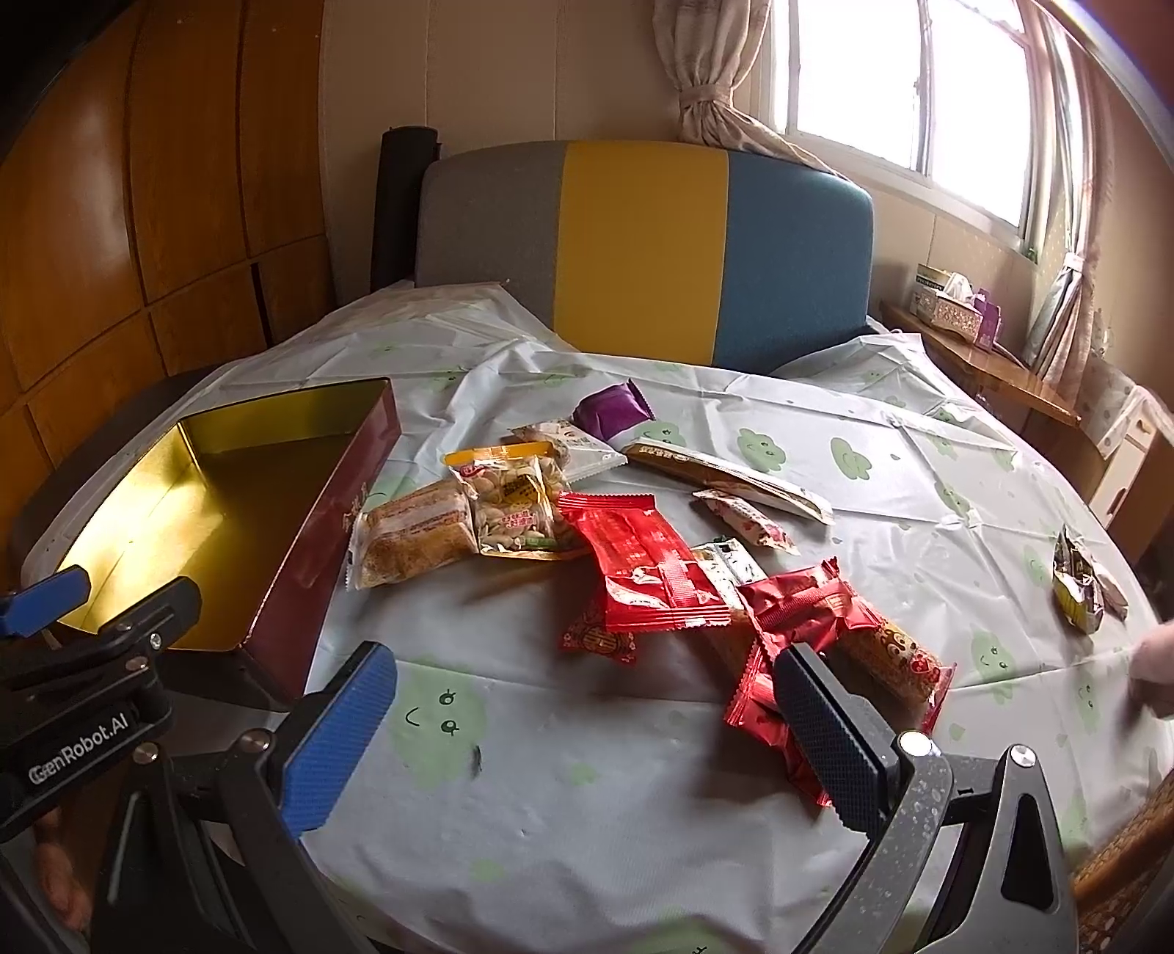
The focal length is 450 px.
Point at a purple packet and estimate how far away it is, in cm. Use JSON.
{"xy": [613, 409], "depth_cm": 35.5}
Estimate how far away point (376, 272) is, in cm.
105.5
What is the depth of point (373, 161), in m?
1.000
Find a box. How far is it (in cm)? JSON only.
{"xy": [246, 501], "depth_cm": 30.3}
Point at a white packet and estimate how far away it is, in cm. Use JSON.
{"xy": [580, 455], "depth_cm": 31.9}
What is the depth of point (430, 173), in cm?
87.1
